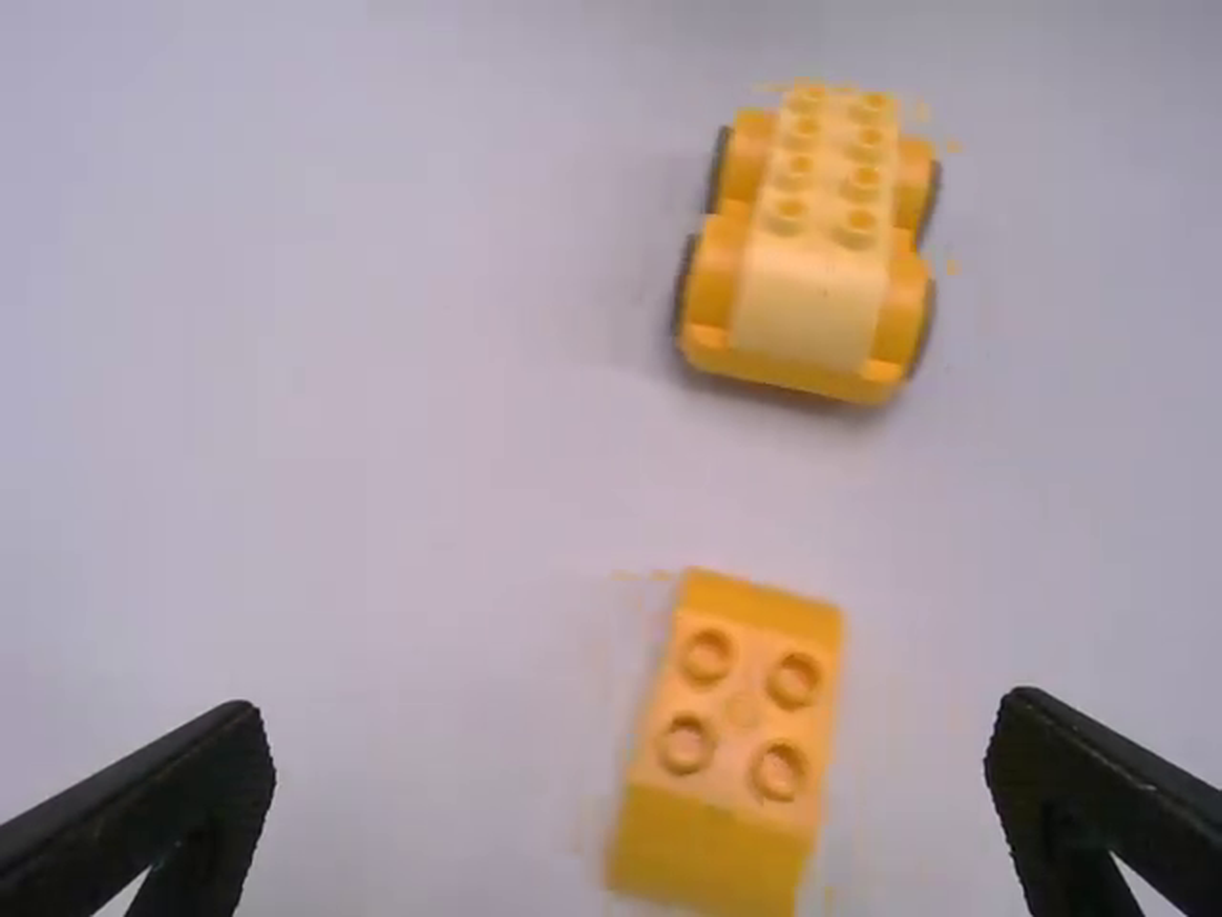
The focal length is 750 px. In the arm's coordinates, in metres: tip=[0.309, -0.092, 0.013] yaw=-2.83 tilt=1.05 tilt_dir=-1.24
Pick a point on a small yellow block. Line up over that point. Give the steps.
Small yellow block: at (718, 816)
Spot straight below the gripper: (640, 792)
Offset right in the image ≈ 0.013 m
Offset up in the image ≈ -0.004 m
Image right, in the arm's axes = (cos(yaw), sin(yaw)) = (cos(-2.83), sin(-2.83)) = (-0.952, -0.307)
Image up, in the arm's axes = (-sin(yaw), cos(yaw)) = (0.307, -0.952)
Move = offset right · image right + offset up · image up = 0.013 · (-0.952, -0.307) + (-0.004) · (0.307, -0.952) = (-0.014, 0.000) m
Goal = tip + move = (0.309, -0.092) + (-0.014, 0.000) = (0.295, -0.092) m
Length of the move = √((-0.014)² + 0.000²) = 0.014 m
Lined up to begin with (within 0.02 m)? 0.014 < 0.02, so yes
